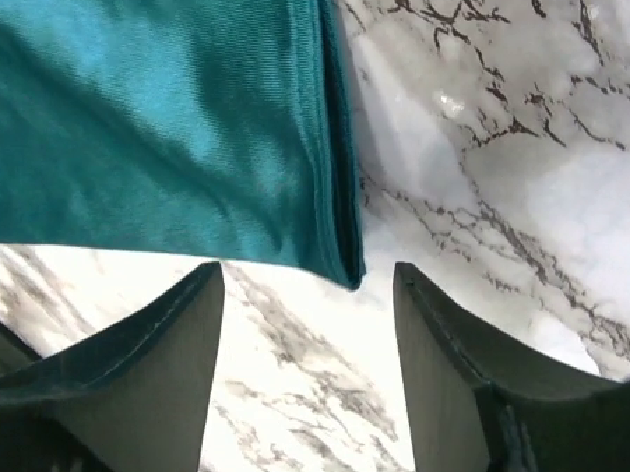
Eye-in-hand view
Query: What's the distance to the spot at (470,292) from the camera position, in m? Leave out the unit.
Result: 0.176
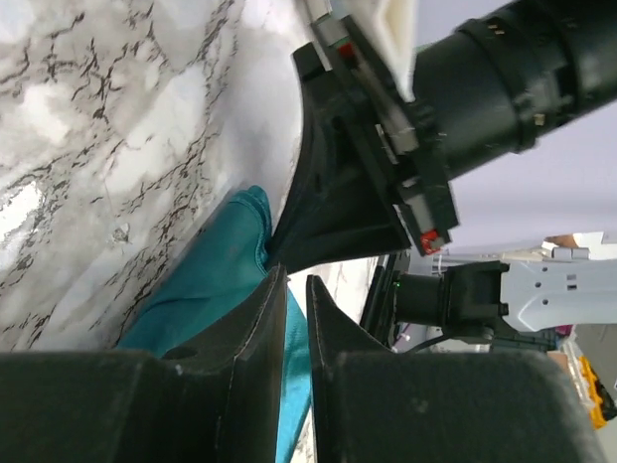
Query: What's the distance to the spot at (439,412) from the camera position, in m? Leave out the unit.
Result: 0.030
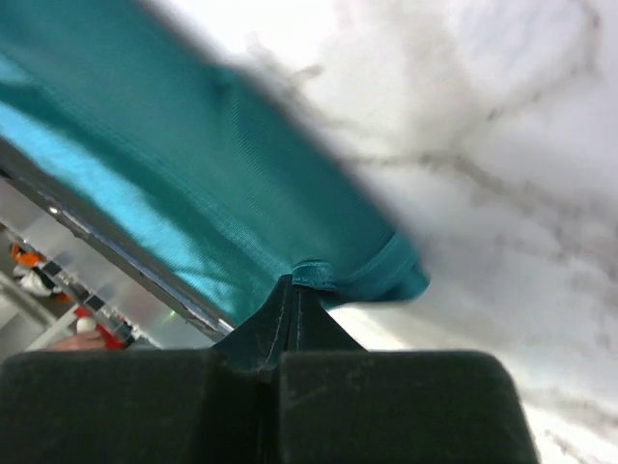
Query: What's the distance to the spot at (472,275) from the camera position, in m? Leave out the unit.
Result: 0.106
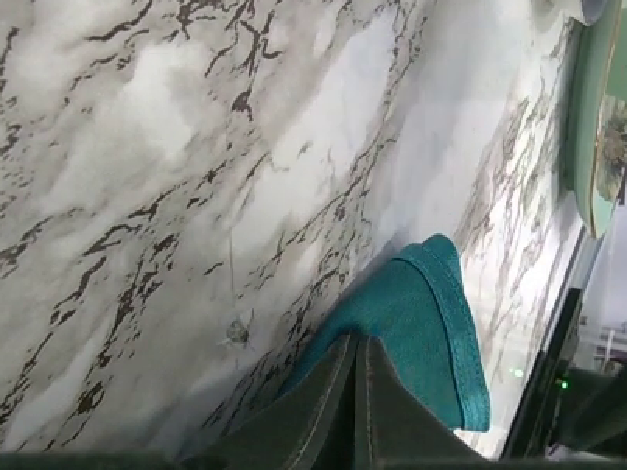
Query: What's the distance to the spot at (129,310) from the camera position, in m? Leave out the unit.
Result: 0.096
